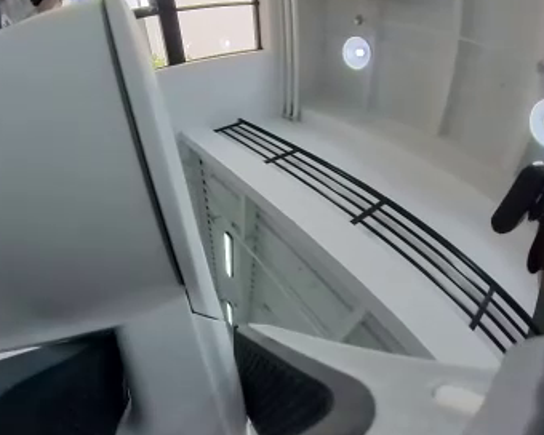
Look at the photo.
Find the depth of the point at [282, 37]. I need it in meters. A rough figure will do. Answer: 4.40 meters
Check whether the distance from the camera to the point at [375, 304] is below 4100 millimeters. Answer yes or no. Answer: yes
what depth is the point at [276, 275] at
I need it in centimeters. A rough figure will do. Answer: 374 centimeters
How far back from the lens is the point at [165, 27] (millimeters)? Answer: 3163 millimeters
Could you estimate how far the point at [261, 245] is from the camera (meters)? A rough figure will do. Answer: 3.83 meters
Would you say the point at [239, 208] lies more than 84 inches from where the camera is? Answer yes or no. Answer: yes
